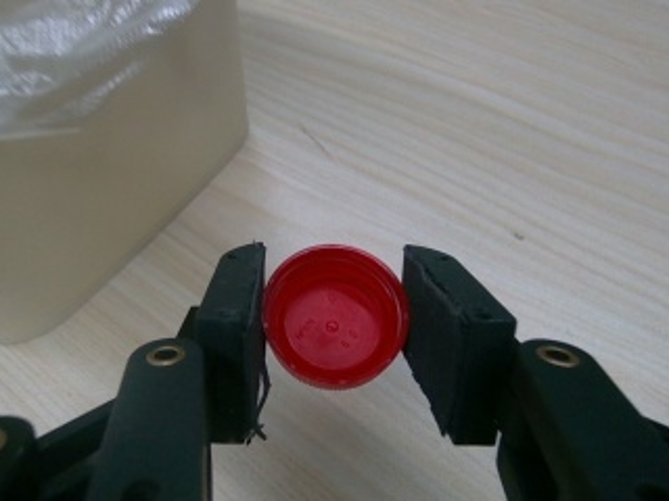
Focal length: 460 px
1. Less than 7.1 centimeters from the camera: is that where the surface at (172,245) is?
no
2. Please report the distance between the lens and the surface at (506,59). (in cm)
23 centimeters
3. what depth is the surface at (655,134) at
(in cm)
21 centimeters
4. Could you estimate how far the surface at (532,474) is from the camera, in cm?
7 centimeters
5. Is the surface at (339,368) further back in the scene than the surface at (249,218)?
no
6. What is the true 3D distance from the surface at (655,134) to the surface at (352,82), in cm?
13 centimeters
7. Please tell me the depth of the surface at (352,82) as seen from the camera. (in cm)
22 centimeters
